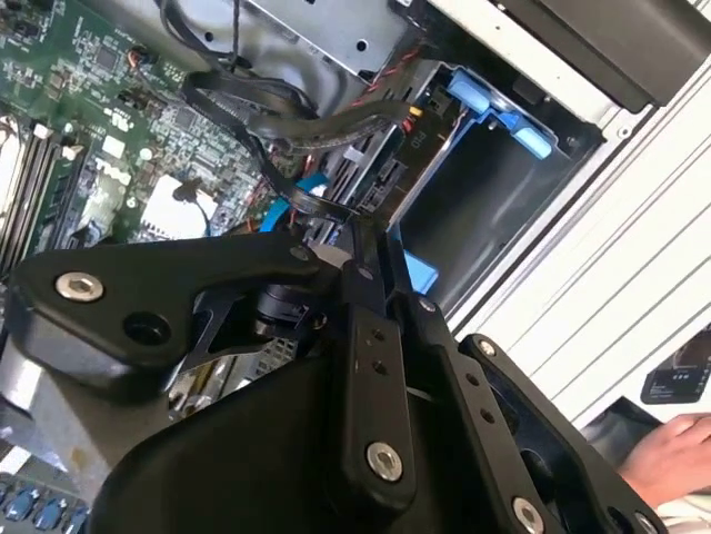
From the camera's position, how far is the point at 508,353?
410 millimetres

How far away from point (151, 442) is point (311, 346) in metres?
0.052

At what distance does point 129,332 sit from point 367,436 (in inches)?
1.67

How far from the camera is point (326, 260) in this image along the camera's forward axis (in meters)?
0.127

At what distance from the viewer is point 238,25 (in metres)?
0.283

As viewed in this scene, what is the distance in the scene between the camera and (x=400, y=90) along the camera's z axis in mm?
193

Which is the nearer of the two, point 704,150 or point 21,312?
point 21,312

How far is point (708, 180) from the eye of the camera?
33.3 cm

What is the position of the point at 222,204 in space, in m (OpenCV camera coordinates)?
(-0.098, -0.046, 0.330)

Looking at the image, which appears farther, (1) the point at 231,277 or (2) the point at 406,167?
(2) the point at 406,167

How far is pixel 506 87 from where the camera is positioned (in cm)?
16.8

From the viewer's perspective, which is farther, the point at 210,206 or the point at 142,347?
the point at 210,206

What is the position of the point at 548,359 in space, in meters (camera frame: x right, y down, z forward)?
(0.183, 0.089, 0.412)

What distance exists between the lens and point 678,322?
0.394 m

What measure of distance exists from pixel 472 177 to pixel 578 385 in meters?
0.276

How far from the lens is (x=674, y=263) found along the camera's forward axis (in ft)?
1.201

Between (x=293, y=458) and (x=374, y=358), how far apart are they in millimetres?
26
